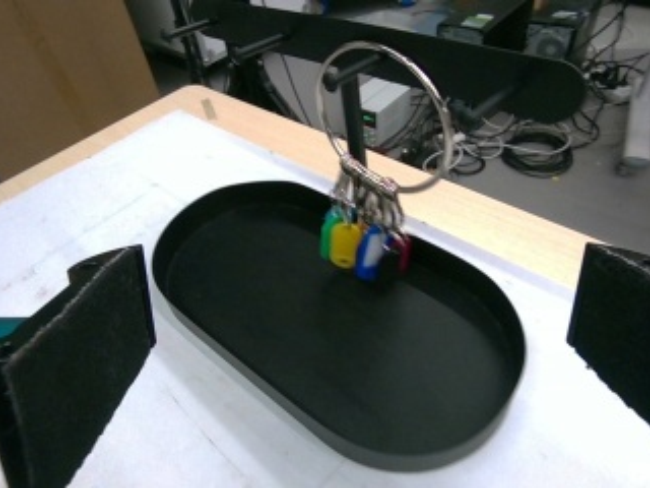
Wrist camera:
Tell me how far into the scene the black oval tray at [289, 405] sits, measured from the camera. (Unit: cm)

26.4 cm

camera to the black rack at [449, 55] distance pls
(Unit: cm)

19.3 cm

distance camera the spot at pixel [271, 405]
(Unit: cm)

28.7 cm

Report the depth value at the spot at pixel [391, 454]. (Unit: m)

0.235 m

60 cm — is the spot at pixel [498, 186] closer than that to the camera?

No

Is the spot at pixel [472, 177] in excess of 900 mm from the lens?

Yes

